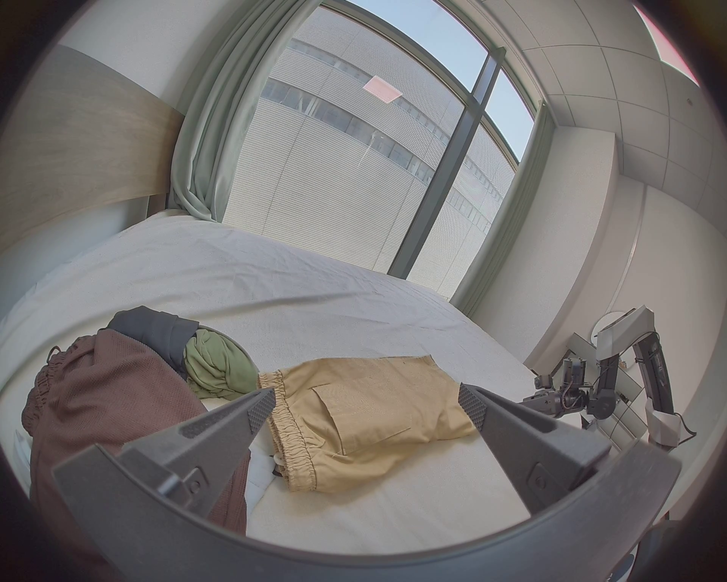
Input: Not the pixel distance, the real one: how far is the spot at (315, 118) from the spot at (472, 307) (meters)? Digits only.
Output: 2.13
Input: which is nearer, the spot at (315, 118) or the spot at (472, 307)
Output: spot at (315, 118)
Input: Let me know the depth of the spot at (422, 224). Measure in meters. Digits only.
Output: 1.44
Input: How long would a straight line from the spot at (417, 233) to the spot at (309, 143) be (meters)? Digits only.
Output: 0.98
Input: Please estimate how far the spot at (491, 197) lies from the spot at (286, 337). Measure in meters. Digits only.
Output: 2.13
